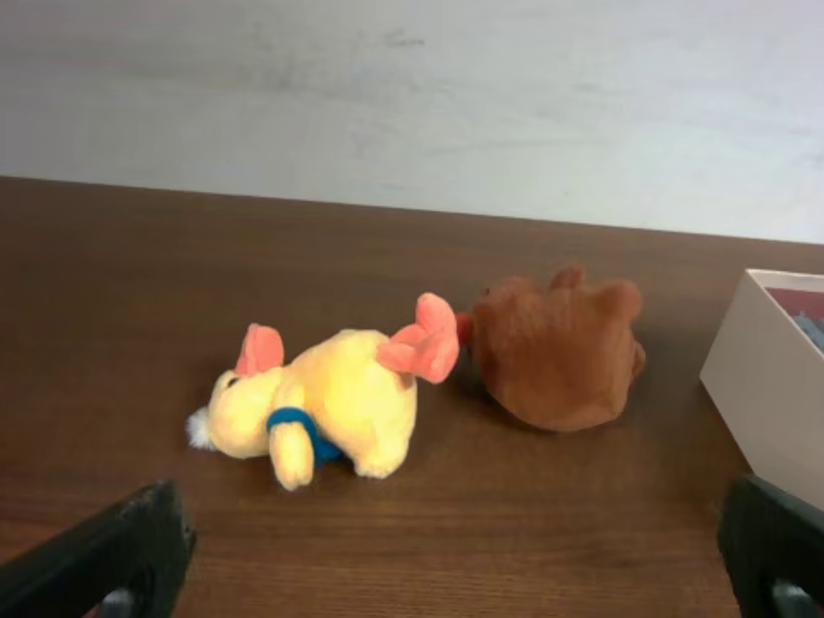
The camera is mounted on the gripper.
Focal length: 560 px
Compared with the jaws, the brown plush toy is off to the right.
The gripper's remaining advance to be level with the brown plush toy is 8 inches.
